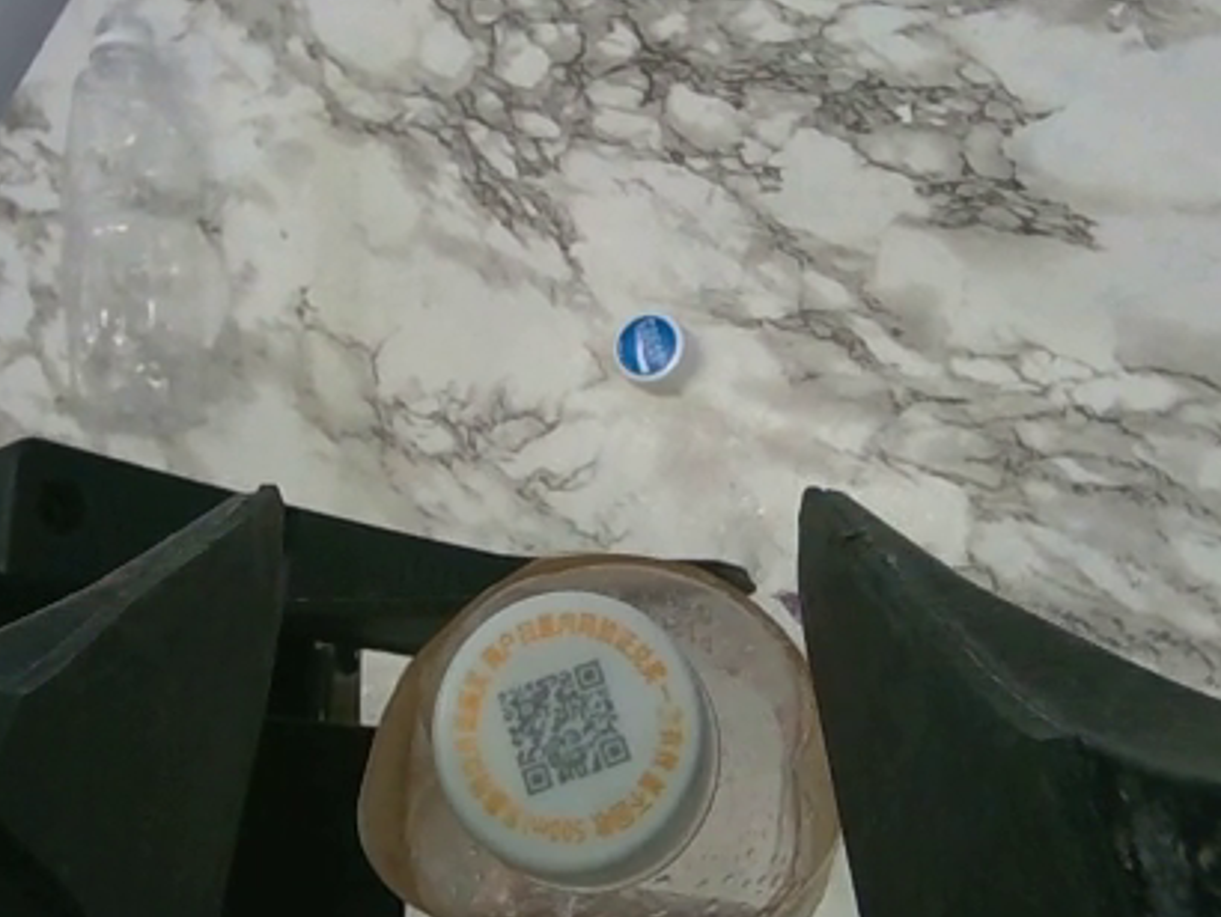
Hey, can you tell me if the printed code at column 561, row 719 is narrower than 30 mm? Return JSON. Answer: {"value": true}
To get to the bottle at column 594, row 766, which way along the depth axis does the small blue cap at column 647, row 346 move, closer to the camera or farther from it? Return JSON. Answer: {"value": "closer"}
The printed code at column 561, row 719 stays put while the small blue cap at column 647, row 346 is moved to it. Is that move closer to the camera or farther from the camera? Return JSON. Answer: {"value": "closer"}
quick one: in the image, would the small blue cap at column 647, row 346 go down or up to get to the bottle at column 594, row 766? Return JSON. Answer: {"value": "down"}
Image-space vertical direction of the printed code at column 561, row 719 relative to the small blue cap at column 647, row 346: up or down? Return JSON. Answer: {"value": "down"}
